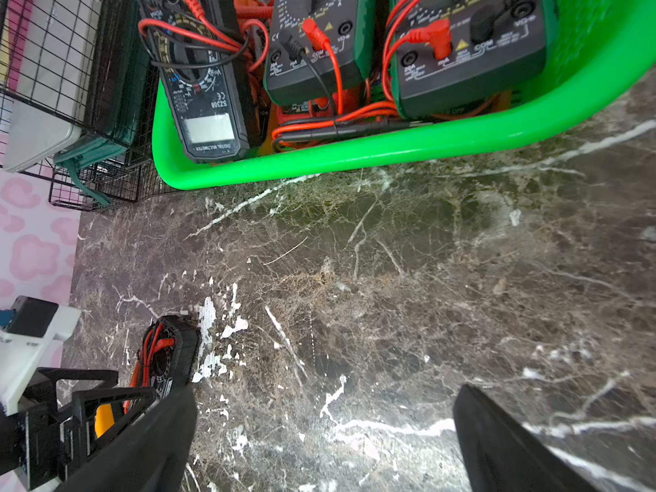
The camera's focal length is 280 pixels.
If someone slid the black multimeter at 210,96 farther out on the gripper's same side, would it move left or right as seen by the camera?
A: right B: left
B
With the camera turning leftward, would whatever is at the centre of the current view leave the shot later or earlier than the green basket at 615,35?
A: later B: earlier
A
